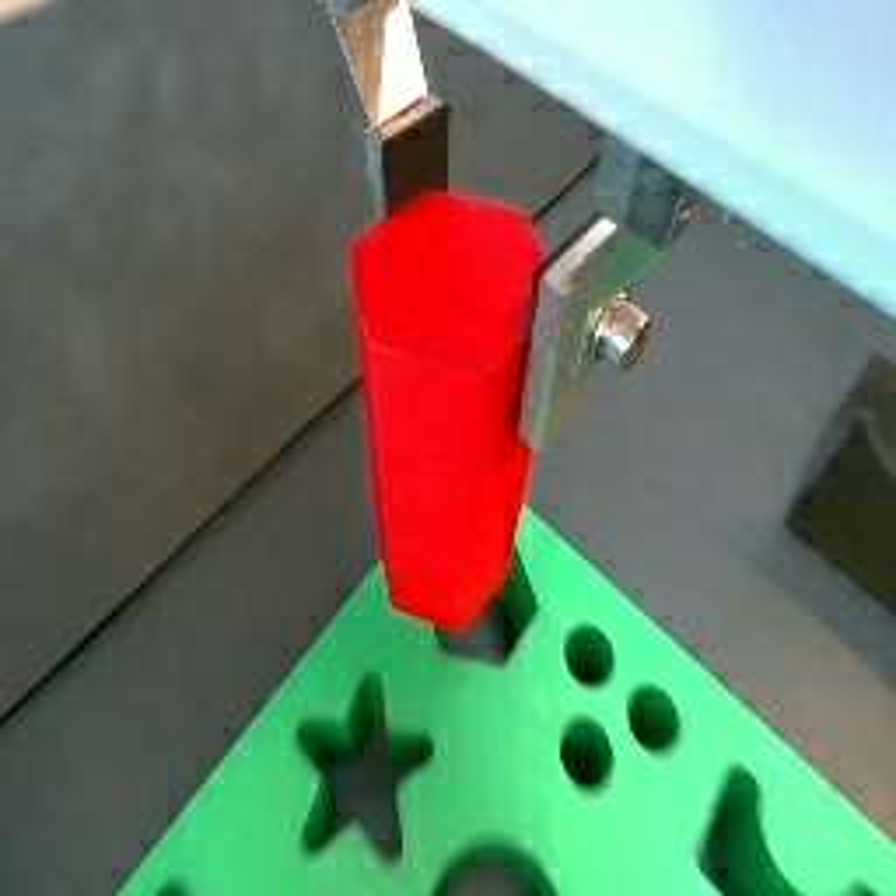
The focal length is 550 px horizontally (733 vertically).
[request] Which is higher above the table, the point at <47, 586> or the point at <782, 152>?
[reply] point at <782, 152>
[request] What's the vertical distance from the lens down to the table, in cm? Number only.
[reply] 27.8
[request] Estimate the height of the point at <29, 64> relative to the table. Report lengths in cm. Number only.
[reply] 15.3
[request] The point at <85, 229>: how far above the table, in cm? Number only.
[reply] 10.8
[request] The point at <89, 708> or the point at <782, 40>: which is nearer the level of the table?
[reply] point at <89, 708>
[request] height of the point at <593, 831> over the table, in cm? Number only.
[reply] 4.9
